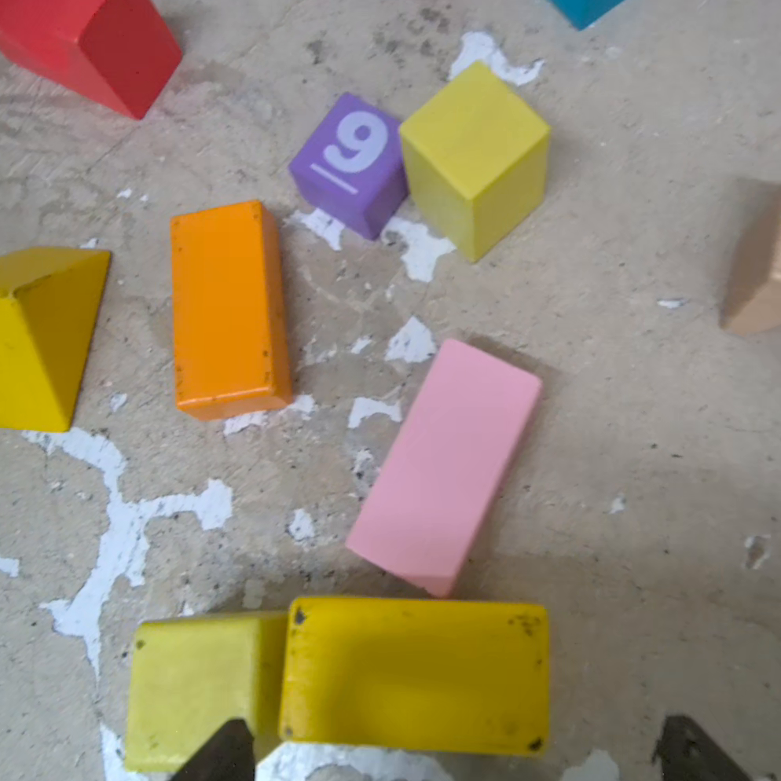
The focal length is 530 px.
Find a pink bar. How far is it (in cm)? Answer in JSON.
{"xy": [417, 525], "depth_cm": 13.6}
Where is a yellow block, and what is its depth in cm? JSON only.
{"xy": [13, 309], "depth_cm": 14.2}
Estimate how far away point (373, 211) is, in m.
0.160
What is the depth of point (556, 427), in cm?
15.4
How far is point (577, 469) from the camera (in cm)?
15.1
